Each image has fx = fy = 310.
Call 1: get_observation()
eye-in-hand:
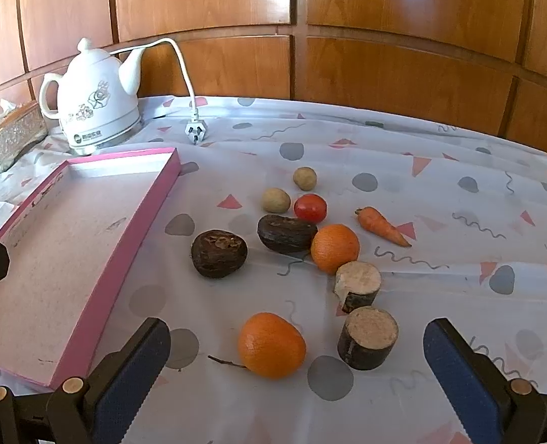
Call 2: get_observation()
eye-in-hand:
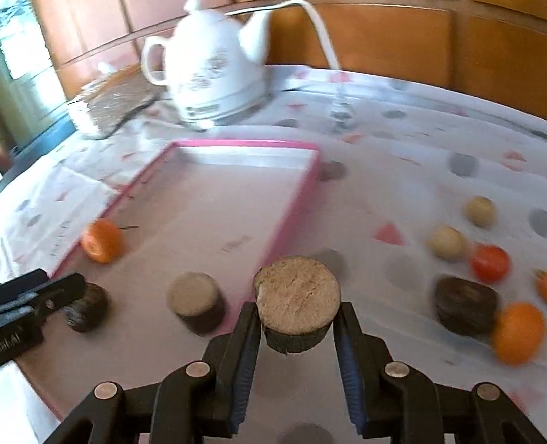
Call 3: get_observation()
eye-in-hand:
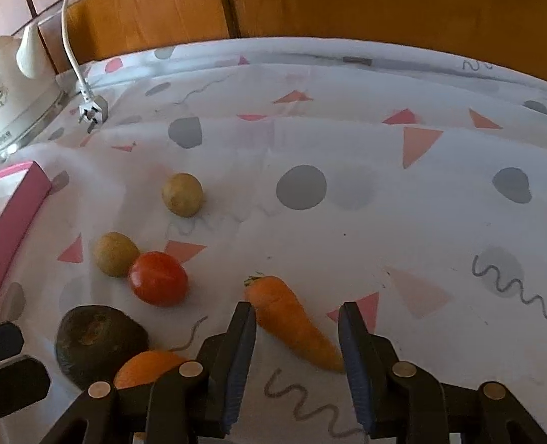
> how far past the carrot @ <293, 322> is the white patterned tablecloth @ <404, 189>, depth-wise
~46 millimeters.
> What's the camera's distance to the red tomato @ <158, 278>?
~136 millimeters.
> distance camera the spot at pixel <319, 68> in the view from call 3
~264 millimeters.
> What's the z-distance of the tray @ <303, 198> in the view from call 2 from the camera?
~253 millimeters.
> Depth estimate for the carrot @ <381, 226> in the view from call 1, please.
~275 millimeters.
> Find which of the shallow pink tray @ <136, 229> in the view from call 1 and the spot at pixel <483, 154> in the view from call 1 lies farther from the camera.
The spot at pixel <483, 154> in the view from call 1.
